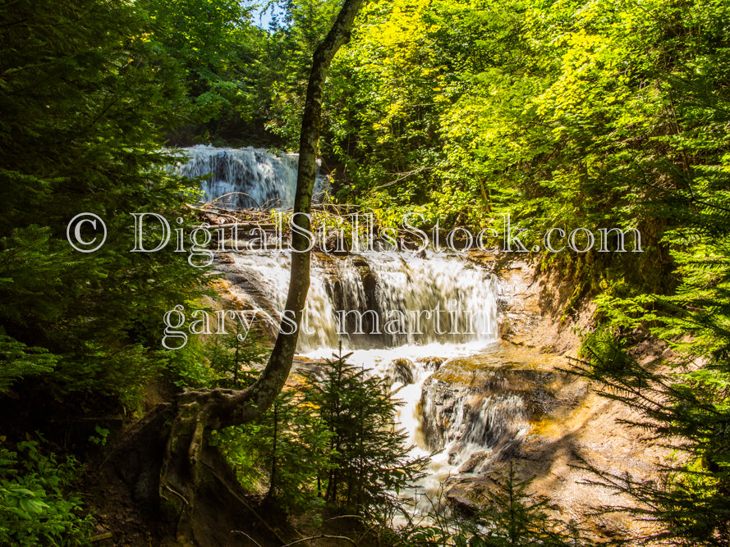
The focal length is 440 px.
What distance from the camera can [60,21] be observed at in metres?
2.96

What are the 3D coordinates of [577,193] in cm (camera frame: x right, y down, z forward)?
(384, -144, 793)

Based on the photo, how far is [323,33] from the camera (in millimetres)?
20546

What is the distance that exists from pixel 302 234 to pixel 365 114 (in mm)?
13938

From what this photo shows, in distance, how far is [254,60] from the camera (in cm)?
2476

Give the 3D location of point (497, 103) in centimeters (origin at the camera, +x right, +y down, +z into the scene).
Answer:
(306, -393, 1017)

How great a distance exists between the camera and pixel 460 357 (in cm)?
1005

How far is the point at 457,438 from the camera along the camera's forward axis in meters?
7.50

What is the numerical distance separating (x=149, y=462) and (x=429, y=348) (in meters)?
8.82

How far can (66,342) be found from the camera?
3.26 metres

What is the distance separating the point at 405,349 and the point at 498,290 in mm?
3159

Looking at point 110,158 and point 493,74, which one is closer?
point 110,158

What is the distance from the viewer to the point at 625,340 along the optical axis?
25.1ft

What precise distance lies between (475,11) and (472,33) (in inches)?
37.1

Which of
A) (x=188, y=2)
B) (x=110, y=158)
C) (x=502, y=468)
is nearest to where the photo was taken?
(x=110, y=158)

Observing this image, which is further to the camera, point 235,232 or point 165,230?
point 235,232

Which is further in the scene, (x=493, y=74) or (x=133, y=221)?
(x=493, y=74)

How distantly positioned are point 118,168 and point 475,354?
8.55 metres

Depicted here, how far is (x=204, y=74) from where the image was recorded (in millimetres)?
21837

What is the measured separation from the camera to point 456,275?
1269 cm

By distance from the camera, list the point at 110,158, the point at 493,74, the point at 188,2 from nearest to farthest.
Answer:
the point at 110,158 → the point at 493,74 → the point at 188,2

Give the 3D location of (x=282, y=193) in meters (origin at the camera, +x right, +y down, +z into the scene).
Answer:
(-3.29, -3.19, 17.58)

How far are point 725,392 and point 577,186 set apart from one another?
441 centimetres
